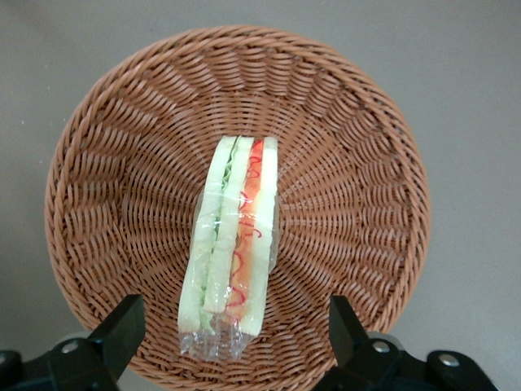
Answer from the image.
Could you work out the full three-part move from my fingertips to the basket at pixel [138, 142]? Give it in mm. Answer in a sentence.

The gripper-frame move from the fingertips to the basket is 94 millimeters left, 83 millimeters up and 124 millimeters forward.

